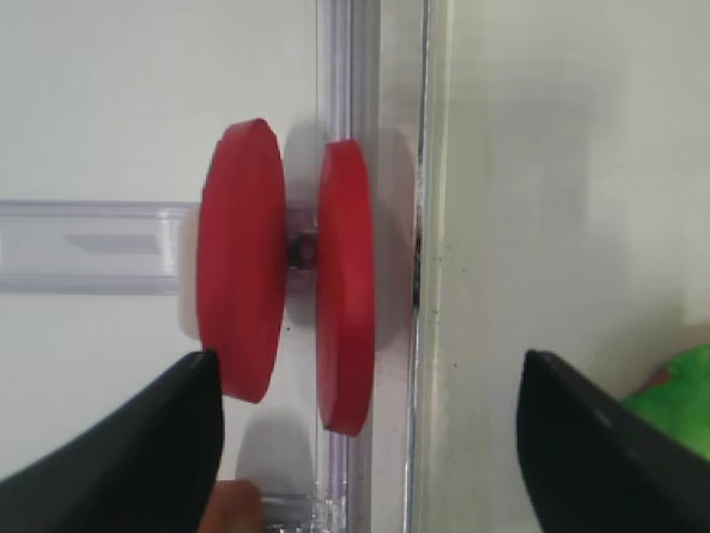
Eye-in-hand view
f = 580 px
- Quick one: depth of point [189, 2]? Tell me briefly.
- The depth at point [189, 2] is 20.5 cm.
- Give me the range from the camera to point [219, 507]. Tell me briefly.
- In camera coordinates, point [219, 507] has a depth of 18.3 cm.
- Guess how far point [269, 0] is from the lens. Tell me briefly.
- The distance from the camera to point [269, 0] is 20.3 cm.
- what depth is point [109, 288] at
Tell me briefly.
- The depth of point [109, 288] is 22.5 cm.
